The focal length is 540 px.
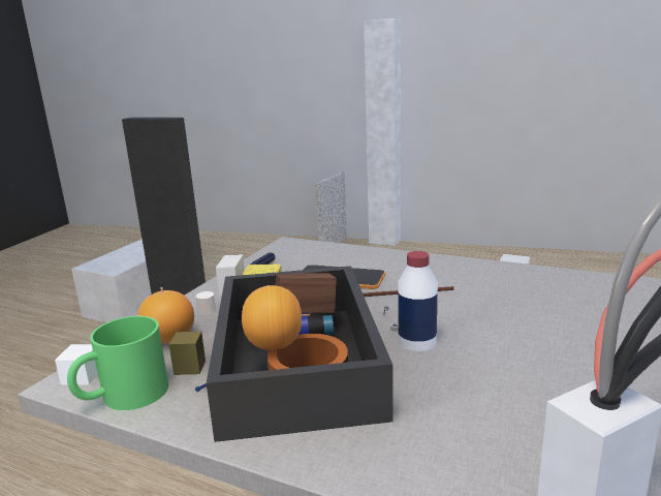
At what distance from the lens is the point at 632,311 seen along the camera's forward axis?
0.837 meters

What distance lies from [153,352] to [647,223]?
53.7cm

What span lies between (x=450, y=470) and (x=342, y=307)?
375 mm

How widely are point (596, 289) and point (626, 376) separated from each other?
21.24 inches

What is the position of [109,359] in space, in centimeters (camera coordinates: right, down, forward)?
(-25.8, 13.0, 63.2)

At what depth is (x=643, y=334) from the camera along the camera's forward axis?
1.337 ft

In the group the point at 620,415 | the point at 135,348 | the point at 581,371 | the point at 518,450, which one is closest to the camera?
the point at 620,415

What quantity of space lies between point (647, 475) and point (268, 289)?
420 millimetres

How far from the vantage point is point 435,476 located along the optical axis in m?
0.529

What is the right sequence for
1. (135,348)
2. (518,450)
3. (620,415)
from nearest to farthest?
(620,415), (518,450), (135,348)

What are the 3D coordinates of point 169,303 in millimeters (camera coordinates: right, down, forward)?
(-232, 80, 779)

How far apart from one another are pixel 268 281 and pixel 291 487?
369mm

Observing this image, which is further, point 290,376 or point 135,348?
point 135,348

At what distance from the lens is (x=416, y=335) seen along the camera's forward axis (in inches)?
29.39

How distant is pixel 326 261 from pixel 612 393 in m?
0.718

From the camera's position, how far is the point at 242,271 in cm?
100.2

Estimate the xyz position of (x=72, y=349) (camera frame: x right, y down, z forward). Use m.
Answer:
(-0.345, 0.136, 0.723)

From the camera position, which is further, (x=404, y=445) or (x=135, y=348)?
(x=135, y=348)

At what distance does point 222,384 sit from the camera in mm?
571

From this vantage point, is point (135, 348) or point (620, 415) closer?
point (620, 415)

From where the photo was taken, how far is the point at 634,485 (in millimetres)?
447

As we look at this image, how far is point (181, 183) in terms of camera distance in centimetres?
257.3

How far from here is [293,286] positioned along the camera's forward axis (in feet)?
2.529
